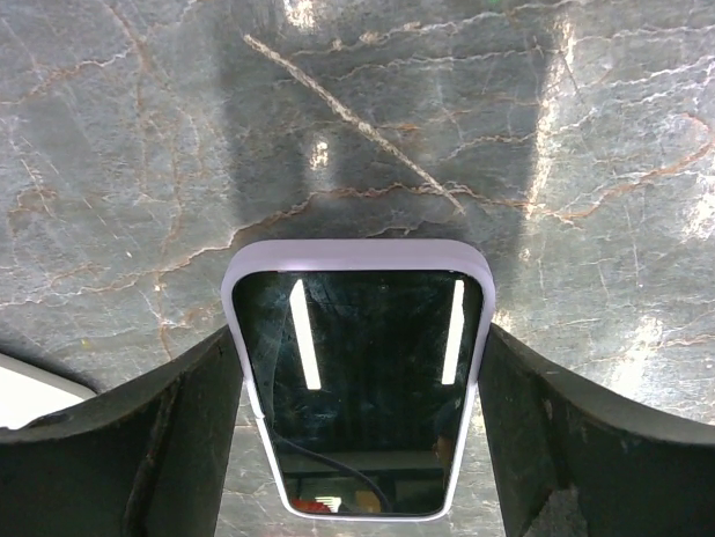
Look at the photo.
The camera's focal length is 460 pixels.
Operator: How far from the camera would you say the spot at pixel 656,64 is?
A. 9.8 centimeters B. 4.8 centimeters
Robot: A. 9.8 centimeters
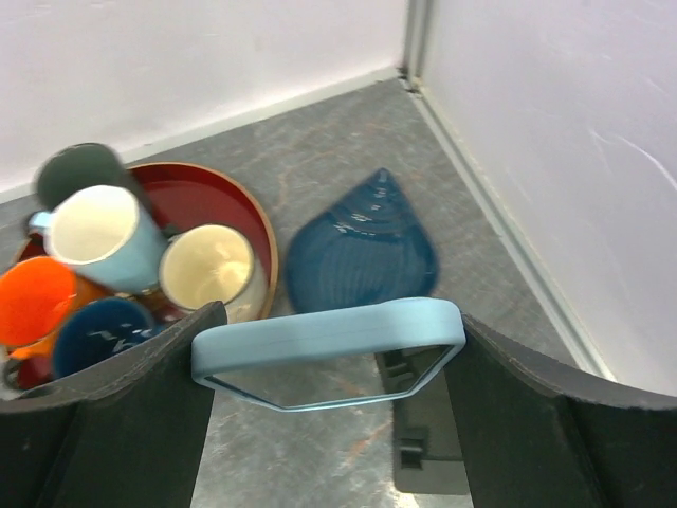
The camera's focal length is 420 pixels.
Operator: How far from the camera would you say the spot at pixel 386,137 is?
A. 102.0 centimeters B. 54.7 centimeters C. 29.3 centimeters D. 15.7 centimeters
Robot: B. 54.7 centimeters
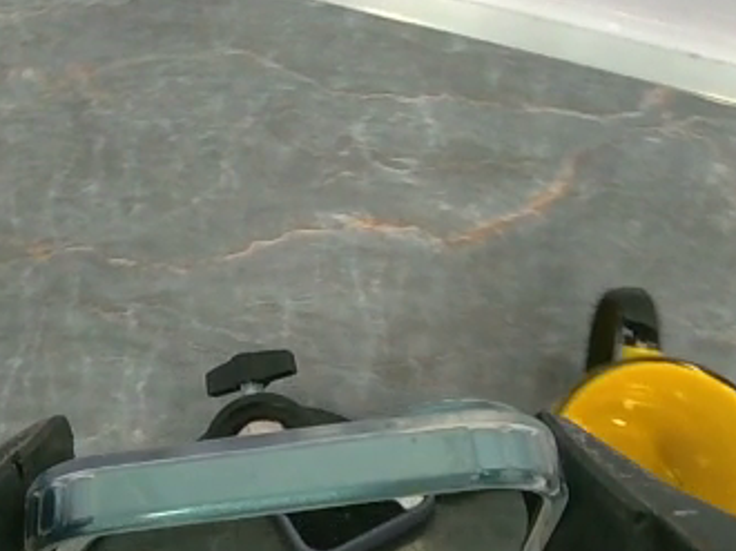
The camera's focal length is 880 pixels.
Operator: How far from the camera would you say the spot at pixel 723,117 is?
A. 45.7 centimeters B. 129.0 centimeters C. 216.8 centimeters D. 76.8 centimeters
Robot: A. 45.7 centimeters
